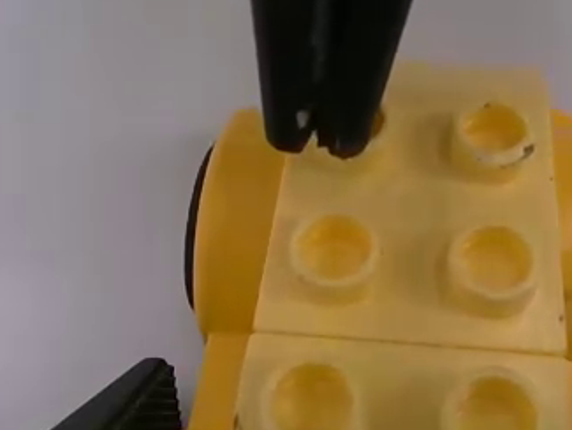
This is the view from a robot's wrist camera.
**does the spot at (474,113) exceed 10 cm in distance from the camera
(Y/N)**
N

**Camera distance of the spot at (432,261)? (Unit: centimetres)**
Estimated at 7.3 cm.

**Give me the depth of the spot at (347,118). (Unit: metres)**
Close to 0.070 m.

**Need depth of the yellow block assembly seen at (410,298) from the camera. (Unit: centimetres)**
Estimated at 7.2 cm.

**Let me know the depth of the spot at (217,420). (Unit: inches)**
Roughly 3.2 in from the viewpoint.

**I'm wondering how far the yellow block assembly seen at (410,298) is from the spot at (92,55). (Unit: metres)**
That's roughly 0.098 m.

